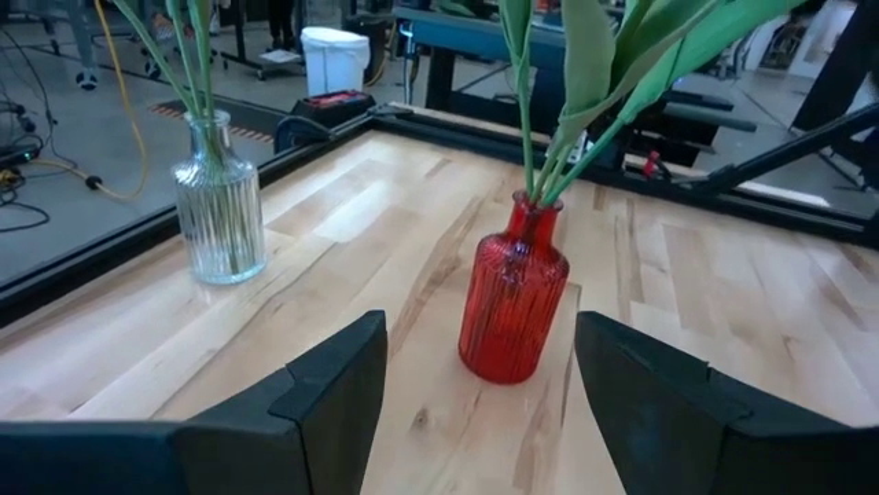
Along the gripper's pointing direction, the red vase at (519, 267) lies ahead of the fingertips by 14.6 centimetres.
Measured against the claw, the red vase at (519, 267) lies right.
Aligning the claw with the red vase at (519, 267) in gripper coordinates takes 3.4 centimetres right and 4.3 centimetres down.
